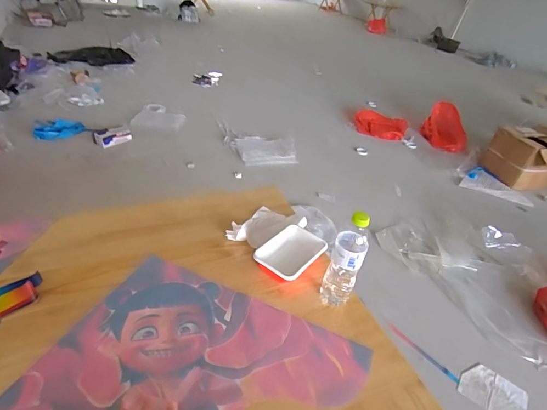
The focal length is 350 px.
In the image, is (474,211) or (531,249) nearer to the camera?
(531,249)

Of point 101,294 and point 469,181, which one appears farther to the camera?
point 469,181

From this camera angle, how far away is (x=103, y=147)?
2.418m

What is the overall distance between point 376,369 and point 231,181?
5.355 ft

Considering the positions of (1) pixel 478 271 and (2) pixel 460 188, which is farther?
(2) pixel 460 188

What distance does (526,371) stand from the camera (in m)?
1.341

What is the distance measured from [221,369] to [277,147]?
1.989 m

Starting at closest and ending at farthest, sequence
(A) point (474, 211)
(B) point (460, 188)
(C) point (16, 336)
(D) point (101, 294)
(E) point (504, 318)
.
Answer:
(C) point (16, 336)
(D) point (101, 294)
(E) point (504, 318)
(A) point (474, 211)
(B) point (460, 188)

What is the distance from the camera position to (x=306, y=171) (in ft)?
7.626

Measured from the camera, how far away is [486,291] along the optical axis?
5.207 feet

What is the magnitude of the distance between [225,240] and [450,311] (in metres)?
1.205

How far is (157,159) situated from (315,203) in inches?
43.80

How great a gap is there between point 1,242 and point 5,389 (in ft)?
1.280

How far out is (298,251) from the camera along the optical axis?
34.46 inches

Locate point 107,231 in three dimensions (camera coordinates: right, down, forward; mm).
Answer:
(-411, 64, 864)

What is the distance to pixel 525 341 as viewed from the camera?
1.407 meters

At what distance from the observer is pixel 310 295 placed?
793 millimetres

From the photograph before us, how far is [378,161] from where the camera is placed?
2561mm

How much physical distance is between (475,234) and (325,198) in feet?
2.684

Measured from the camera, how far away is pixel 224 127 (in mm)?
2831

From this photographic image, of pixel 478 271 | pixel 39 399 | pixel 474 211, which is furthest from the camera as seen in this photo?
pixel 474 211

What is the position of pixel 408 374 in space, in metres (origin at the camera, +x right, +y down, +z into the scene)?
(0.264, 0.332, 0.681)

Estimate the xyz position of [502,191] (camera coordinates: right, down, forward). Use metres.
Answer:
(1.527, -0.094, 2.320)
